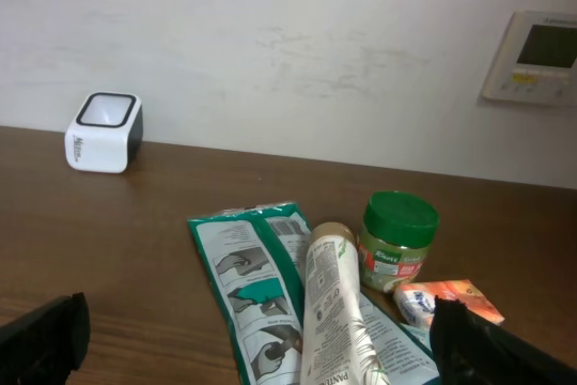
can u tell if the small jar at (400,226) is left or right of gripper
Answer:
Horizontally, the small jar at (400,226) is offset from the gripper to the right.
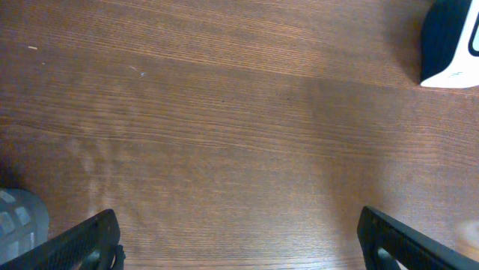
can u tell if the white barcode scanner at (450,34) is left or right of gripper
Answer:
Horizontally, the white barcode scanner at (450,34) is offset from the gripper to the right.
